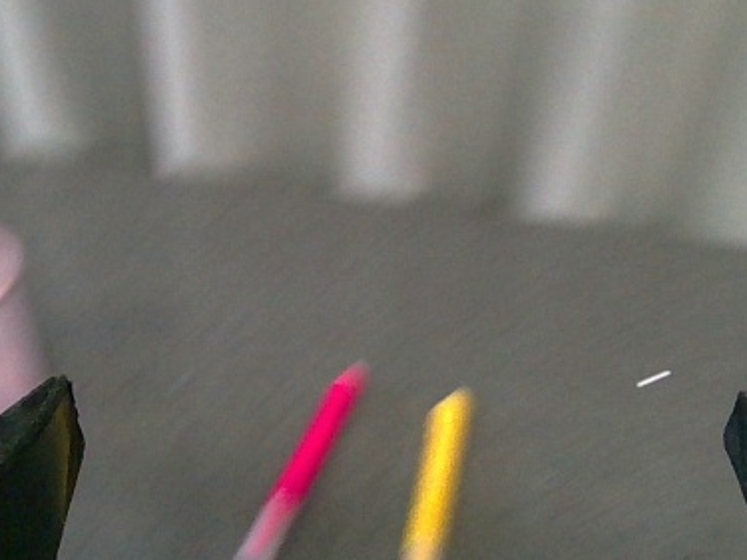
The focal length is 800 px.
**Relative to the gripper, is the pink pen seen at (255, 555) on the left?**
Yes

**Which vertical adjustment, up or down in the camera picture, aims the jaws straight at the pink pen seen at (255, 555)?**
Shift down.

